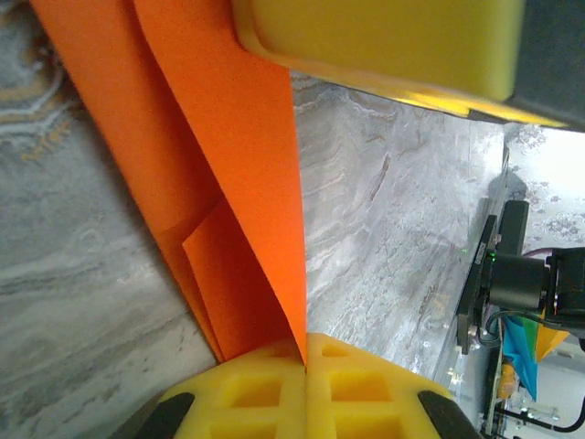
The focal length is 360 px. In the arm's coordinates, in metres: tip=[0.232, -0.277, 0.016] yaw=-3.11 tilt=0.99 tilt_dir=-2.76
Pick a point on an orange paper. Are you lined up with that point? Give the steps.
Orange paper: pixel (194, 114)
Where the gripper would land if lowered straight down: (277, 346)
Error right in the image ~ -0.030 m
Error up in the image ~ 0.058 m
Image right, in the arm's axes = (cos(yaw), sin(yaw)) = (cos(-3.11), sin(-3.11)) = (-1.000, -0.032)
Image up, in the arm's axes = (-sin(yaw), cos(yaw)) = (0.032, -1.000)
Move = error right * image right + error up * image up = -0.030 * (-1.000, -0.032) + 0.058 * (0.032, -1.000) = (0.032, -0.057) m
Target = tip + move = (0.232, -0.277) + (0.032, -0.057) = (0.264, -0.334) m
Distance to move = sqrt(0.032**2 + (-0.057)**2) = 0.065 m
Lined up (within 0.02 m)? 0.065 >= 0.02, so no
